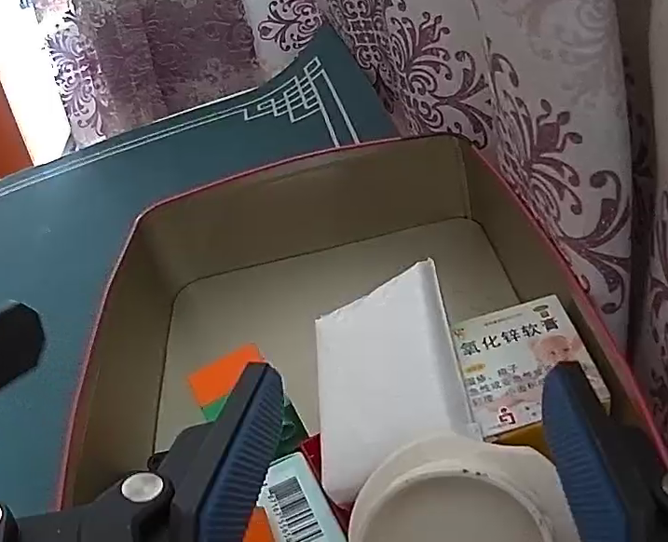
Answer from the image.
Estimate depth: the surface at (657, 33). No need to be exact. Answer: Somewhere near 11cm.
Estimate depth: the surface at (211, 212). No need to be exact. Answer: Somewhere near 30cm.
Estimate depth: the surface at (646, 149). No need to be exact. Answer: Somewhere near 15cm.
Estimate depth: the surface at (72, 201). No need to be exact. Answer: Somewhere near 46cm.
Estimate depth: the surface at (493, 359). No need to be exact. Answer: Somewhere near 18cm.
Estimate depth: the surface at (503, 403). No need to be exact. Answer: Somewhere near 17cm.
